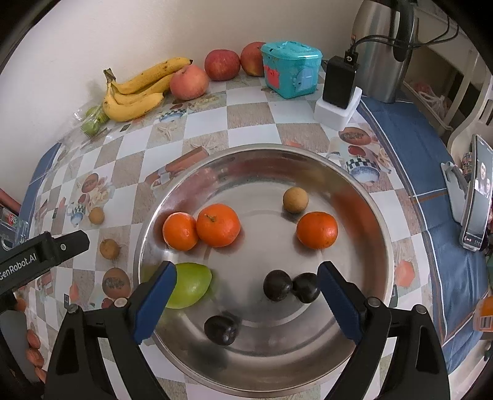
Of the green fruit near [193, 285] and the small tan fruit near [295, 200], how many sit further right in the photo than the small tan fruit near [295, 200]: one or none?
none
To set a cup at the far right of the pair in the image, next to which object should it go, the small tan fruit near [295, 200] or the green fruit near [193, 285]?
the small tan fruit
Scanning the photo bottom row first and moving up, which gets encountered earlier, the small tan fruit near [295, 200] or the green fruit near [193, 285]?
the green fruit
